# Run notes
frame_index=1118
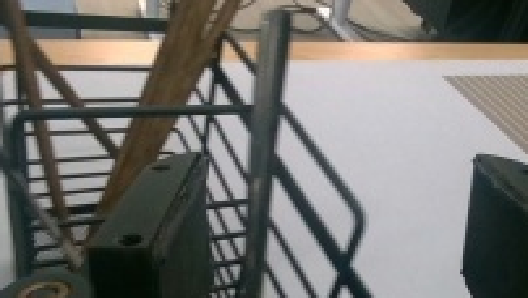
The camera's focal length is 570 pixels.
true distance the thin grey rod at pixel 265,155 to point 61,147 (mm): 253
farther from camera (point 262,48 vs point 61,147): point 61,147
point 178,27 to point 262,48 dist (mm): 91
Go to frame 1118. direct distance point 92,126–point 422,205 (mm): 239
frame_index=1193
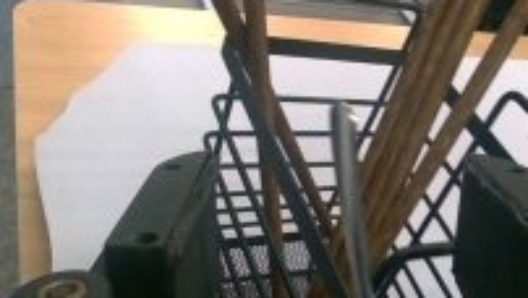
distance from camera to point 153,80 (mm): 382
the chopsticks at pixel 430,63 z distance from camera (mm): 201
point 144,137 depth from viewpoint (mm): 338
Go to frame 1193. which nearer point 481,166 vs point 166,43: point 481,166
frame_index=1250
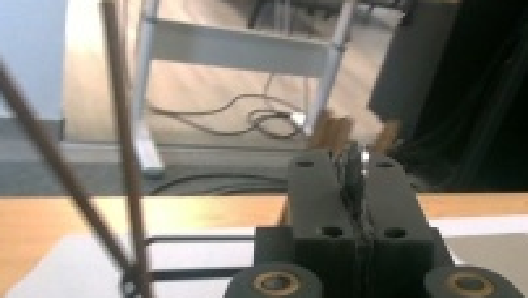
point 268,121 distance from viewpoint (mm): 2458
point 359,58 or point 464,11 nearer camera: point 464,11
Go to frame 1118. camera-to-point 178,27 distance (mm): 249
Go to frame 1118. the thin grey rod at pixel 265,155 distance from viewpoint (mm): 169
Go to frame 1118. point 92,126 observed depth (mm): 256
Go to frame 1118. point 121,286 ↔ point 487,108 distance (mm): 522
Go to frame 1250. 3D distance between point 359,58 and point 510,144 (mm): 2006
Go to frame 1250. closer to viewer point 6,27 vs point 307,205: point 307,205
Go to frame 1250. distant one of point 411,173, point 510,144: point 411,173
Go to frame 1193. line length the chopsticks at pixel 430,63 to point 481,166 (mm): 108
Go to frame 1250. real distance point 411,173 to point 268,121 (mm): 646
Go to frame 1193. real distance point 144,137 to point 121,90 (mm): 45
